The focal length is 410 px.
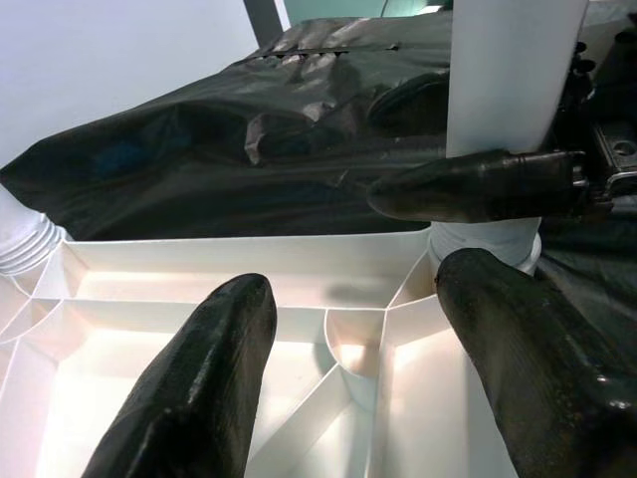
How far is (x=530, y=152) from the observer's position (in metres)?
0.132

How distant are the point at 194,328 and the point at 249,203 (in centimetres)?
21.4

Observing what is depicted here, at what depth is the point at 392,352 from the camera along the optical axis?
0.558 feet

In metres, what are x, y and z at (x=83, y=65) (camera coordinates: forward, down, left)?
(0.459, -0.201, 0.273)

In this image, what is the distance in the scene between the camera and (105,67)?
47.9 cm

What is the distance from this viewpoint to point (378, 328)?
0.573 ft

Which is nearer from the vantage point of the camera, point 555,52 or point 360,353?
point 555,52

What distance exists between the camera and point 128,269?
0.236m

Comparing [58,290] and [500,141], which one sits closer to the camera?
[500,141]

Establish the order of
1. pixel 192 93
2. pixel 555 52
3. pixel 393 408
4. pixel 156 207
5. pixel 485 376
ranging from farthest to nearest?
pixel 192 93, pixel 156 207, pixel 393 408, pixel 555 52, pixel 485 376

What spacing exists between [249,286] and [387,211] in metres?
0.079

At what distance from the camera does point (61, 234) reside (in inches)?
9.51

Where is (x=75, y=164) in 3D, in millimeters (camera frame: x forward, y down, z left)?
(359, -67, 221)

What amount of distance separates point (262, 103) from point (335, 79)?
3.19 inches

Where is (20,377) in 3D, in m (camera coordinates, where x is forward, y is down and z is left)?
(0.198, 0.068, 0.149)

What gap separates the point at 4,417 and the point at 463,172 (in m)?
0.224

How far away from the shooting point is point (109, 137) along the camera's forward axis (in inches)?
14.59

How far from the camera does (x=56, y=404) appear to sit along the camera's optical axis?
0.196 m

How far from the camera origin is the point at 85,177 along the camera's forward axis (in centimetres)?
35.0

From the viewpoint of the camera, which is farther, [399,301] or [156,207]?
[156,207]

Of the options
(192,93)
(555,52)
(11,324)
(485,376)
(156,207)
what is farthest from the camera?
(192,93)

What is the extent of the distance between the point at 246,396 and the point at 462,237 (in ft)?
0.388

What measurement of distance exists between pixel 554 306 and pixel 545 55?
0.083 m
